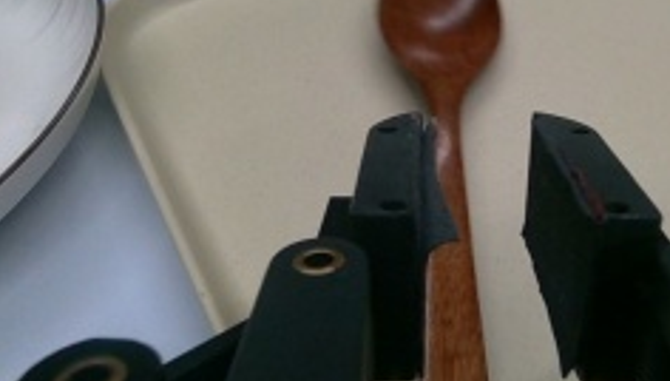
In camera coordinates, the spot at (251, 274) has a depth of 18.8 centimeters.
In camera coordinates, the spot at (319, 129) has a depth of 21.9 centimeters.
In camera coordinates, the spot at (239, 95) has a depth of 23.5 centimeters.
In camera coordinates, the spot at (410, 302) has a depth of 8.0 centimeters.
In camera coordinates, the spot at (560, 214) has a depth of 8.1 centimeters.
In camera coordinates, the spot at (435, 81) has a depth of 20.8 centimeters.
